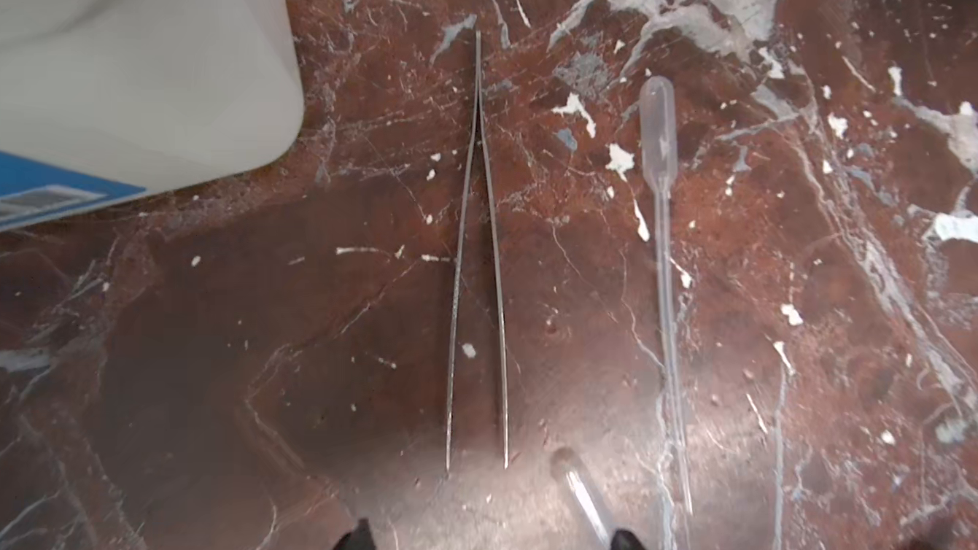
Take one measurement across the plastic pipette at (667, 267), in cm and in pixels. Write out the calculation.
Real size ~ 14.0 cm
Edge pixels: (654, 76), (683, 499)
Size in the image = sqrt((683 - 654)**2 + (499 - 76)**2) = 424 px
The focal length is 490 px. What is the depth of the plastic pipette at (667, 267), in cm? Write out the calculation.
Depth = focal length * real size / size in the image = 490 * 14.0 / 424 = 16.2 cm
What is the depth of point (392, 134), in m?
0.173
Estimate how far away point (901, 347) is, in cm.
18.1
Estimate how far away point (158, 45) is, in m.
0.091
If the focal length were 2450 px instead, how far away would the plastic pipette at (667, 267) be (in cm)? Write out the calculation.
Depth = focal length * real size / size in the image = 2450 * 14.0 / 424 = 80.9 cm
